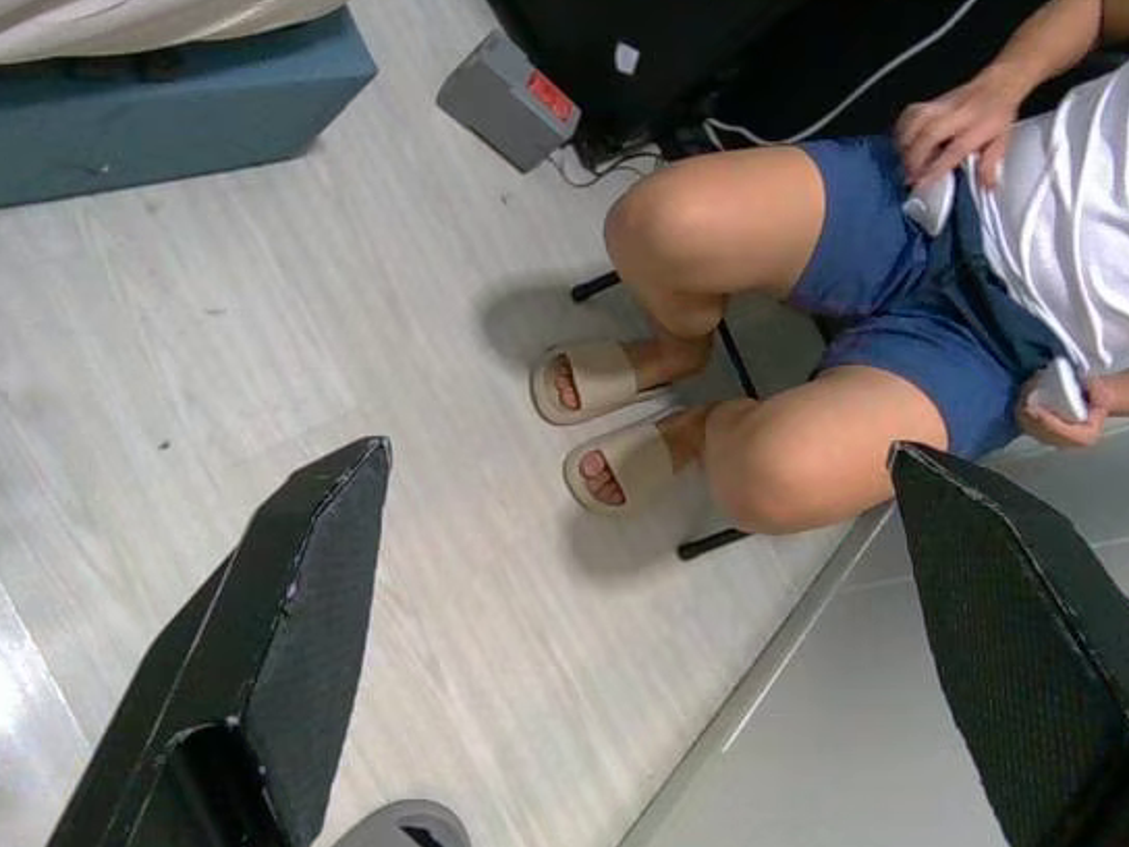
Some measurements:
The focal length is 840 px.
A cursor meant for the grey slipper seen at (x=409, y=833) was placed on the small white controller seen at (x=1059, y=393) by mistake. Which direction, as seen in this photo, corrects it: right or left? left
For a vector drawn from the grey slipper seen at (x=409, y=833) to the small white controller seen at (x=1059, y=393) in image coordinates, does its horizontal component point left or right? right
